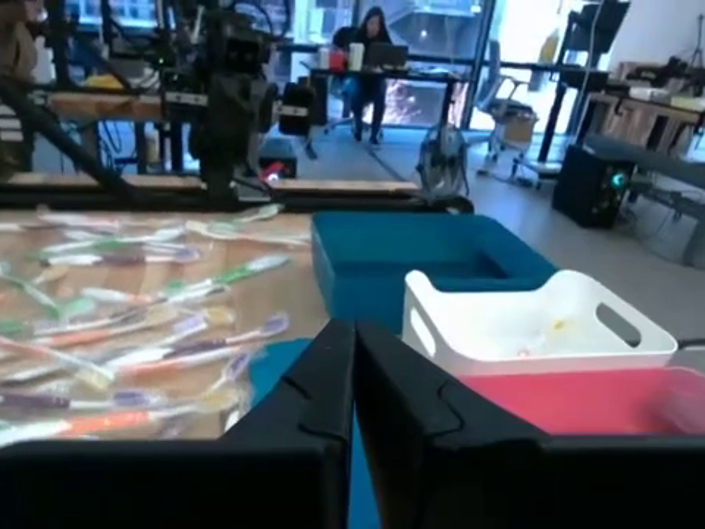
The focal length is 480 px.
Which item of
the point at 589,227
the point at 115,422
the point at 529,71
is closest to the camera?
the point at 115,422

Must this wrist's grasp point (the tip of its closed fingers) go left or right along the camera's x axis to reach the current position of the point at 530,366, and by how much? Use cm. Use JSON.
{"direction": "right", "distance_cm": 12.5}

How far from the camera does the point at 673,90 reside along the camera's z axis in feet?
11.795

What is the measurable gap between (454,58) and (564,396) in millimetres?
4691

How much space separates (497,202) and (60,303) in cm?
385.4

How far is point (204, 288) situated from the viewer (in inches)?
21.01

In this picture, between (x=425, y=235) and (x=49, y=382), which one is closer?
(x=49, y=382)

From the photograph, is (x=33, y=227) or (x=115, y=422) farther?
(x=33, y=227)

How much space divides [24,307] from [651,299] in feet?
9.577

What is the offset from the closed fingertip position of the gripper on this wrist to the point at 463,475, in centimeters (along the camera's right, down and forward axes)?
(0.9, 0.3, -6.0)

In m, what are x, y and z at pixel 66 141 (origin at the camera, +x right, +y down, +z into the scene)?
(-0.427, -0.183, 0.680)

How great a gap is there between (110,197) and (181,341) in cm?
39.5

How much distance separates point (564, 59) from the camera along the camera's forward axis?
408.6cm

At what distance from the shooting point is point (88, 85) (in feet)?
5.579

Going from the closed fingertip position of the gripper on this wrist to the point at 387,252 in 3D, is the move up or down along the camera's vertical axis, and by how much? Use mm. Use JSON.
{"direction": "up", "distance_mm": 35}

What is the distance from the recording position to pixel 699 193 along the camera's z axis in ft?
11.384

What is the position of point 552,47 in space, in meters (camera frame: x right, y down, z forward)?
(1.739, -1.888, 4.280)

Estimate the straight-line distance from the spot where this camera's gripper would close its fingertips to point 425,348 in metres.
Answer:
0.302

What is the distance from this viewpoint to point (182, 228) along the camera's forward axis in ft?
2.143

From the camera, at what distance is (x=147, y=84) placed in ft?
5.567

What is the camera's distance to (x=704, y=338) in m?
2.332

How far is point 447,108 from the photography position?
183.03 inches

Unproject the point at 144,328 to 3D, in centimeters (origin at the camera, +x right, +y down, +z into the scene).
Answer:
(-20.4, 6.3, 45.5)

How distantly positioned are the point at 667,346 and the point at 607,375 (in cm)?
7.0

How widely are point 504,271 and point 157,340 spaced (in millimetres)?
430

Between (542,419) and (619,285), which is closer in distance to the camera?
(542,419)

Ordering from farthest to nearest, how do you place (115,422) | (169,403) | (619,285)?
(619,285), (169,403), (115,422)
